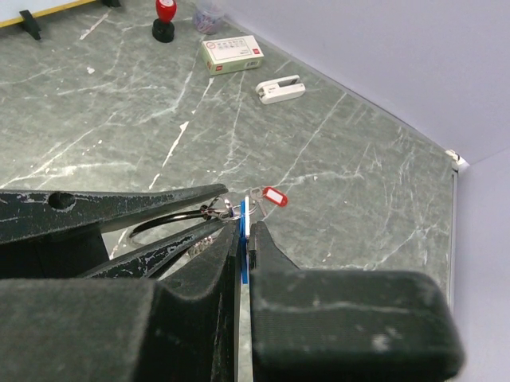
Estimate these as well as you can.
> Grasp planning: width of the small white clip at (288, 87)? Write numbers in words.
Four centimetres
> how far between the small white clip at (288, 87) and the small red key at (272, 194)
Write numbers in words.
Twenty-three centimetres
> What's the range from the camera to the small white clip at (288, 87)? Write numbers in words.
Sixty-three centimetres
